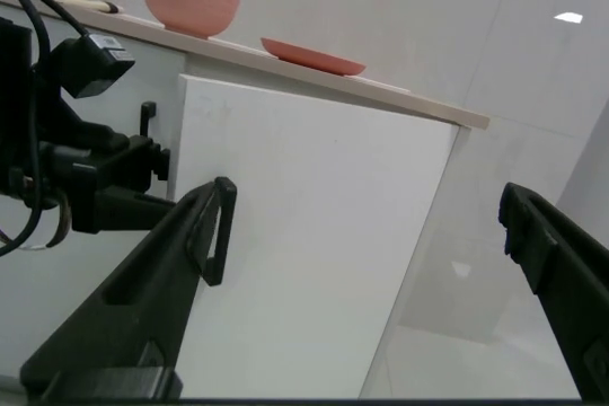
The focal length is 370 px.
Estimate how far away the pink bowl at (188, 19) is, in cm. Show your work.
Physical span ≈ 10.7 cm
Endpoints: (157, 19), (232, 19)
Apparent span = 232 − 157 = 75 px
Depth = focal length × physical span ÷ apparent span = 370 × 10.7 ÷ 75 = 52.8 cm
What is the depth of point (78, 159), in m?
0.255
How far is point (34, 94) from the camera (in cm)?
24.1
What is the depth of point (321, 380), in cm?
68.3
